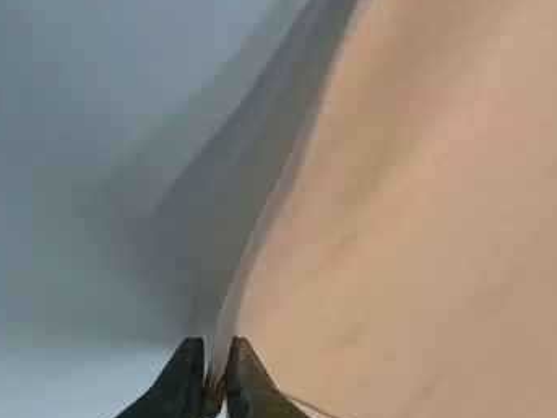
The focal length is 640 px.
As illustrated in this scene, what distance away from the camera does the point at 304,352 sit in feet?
0.561

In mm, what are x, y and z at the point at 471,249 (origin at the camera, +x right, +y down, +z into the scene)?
(52, 11, 175)

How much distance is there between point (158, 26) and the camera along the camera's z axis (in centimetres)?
12.0

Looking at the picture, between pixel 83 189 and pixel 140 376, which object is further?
pixel 140 376

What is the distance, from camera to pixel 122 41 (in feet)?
0.388

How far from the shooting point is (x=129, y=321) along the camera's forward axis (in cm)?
14.7

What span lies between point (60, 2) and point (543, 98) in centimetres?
11.2

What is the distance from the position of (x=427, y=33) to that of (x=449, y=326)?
88 millimetres

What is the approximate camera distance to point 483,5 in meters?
0.141

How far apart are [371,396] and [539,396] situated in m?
0.074

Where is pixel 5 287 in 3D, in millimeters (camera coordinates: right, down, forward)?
(-58, 16, 130)

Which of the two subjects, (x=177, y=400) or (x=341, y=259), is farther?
(x=341, y=259)

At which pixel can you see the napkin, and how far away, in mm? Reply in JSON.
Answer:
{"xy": [507, 205], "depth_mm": 172}

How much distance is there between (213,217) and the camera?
143mm

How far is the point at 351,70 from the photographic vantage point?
0.445 feet

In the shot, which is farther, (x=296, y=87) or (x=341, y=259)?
(x=341, y=259)

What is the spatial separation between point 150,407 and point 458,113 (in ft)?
0.320

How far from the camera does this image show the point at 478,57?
14.6cm
